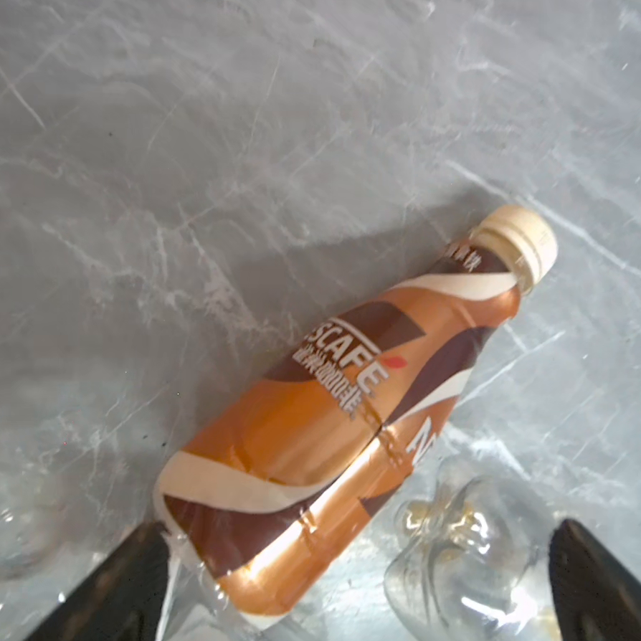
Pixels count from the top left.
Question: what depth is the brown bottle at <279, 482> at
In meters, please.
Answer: 0.138 m

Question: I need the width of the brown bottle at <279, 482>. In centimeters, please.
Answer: 5.3 cm

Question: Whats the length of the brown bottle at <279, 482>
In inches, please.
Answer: 6.2 in

